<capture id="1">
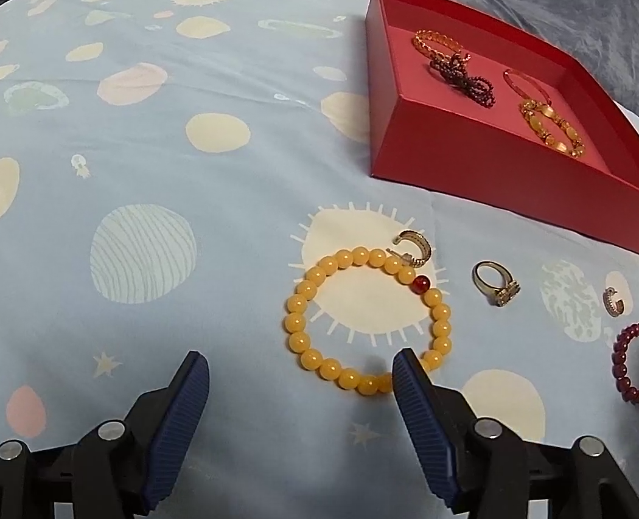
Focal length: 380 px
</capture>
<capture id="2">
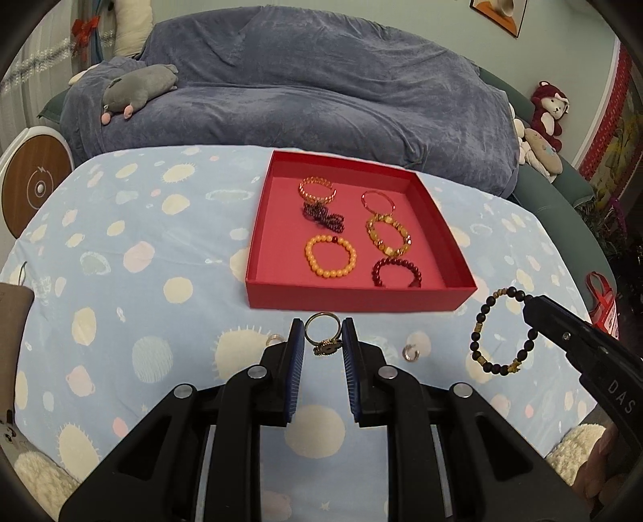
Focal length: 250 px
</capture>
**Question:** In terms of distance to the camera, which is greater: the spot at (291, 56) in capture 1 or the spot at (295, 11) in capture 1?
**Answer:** the spot at (295, 11) in capture 1

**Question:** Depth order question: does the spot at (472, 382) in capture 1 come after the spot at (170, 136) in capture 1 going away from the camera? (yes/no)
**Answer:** no

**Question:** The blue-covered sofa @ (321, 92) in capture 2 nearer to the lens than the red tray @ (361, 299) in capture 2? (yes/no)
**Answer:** no

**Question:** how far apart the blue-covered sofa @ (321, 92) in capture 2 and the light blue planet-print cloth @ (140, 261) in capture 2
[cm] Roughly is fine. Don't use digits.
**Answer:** one hundred four centimetres

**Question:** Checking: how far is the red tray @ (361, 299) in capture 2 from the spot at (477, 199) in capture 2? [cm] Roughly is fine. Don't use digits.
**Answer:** forty-six centimetres

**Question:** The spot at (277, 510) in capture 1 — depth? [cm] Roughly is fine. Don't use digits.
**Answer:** ten centimetres

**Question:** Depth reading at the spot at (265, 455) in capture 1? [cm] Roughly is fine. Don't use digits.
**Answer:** eleven centimetres

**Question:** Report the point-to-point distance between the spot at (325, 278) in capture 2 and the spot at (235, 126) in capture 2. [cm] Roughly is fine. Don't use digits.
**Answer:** seventy-five centimetres

